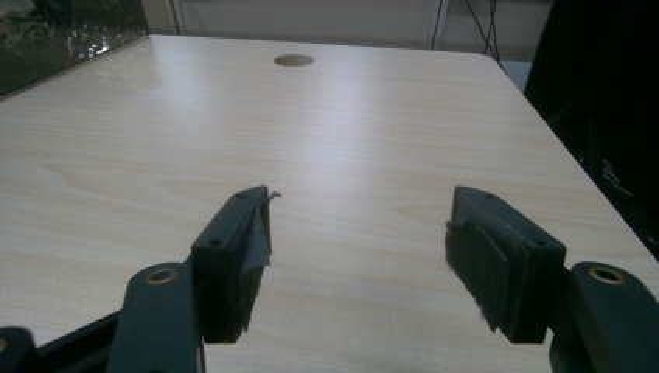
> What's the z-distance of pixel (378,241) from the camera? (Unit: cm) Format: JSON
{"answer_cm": 18.7}
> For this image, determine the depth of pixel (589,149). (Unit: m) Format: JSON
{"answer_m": 1.056}
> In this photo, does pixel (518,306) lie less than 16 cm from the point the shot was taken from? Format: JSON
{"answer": true}
